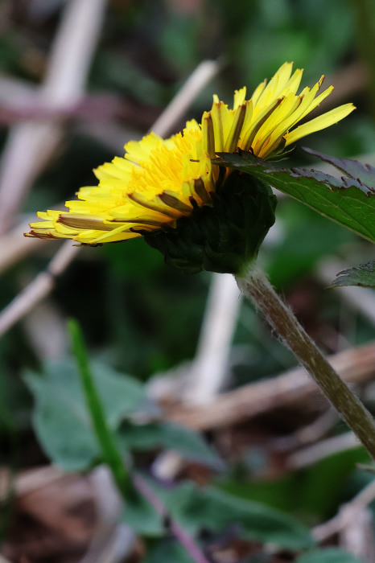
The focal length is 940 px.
the thin stalk at (99, 414) camera distance (centimeters):
15.4
